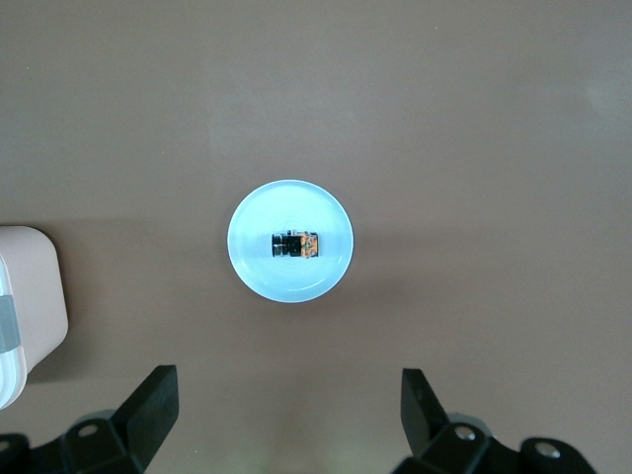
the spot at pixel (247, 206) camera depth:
56.7 centimeters
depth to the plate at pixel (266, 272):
59.1 centimeters
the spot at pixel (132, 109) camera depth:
54.4 centimeters
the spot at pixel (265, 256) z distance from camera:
58.7 centimeters
